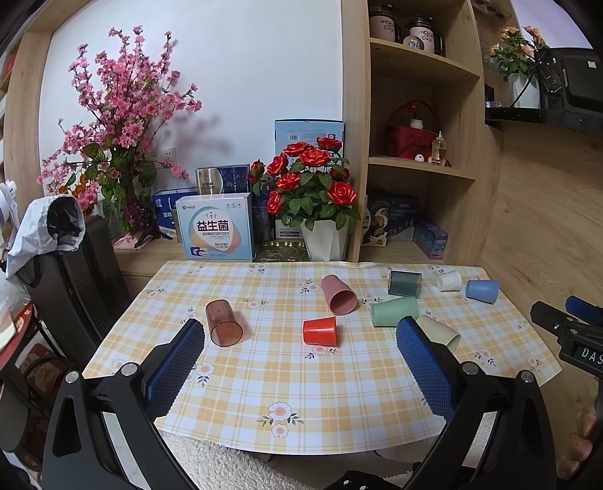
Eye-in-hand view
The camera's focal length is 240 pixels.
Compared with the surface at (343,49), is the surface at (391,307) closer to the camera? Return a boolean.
True
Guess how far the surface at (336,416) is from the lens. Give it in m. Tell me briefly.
Depth: 0.321 m.
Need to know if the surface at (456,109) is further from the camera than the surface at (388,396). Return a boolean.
True
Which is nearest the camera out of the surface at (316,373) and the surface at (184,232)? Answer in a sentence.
The surface at (316,373) is closest.
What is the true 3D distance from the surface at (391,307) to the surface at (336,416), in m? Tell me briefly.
Around 0.273 m.
